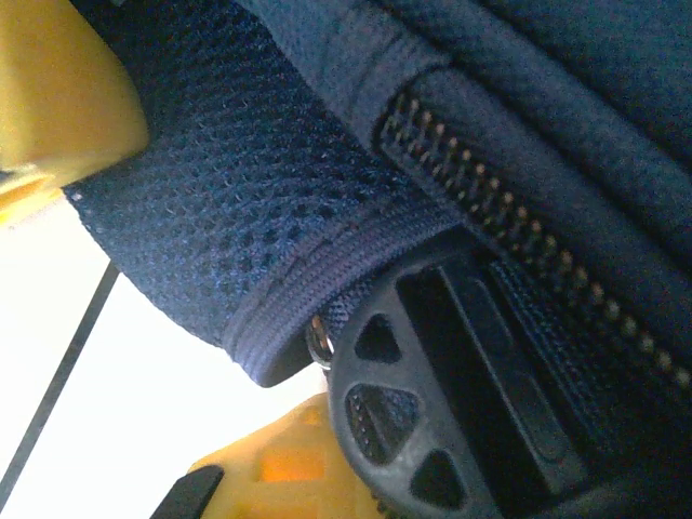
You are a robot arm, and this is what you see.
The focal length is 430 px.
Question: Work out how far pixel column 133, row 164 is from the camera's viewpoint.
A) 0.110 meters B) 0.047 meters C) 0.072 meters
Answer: C)

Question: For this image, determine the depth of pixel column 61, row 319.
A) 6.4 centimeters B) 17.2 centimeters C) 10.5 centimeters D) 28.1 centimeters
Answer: C)

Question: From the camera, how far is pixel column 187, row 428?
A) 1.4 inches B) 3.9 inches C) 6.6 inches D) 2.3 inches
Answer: B)

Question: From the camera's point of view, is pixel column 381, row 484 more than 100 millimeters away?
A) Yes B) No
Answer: B)

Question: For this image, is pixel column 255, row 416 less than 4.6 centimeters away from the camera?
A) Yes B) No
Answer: B)

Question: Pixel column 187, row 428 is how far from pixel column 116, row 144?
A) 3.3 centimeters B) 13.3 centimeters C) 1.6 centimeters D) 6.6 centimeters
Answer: D)

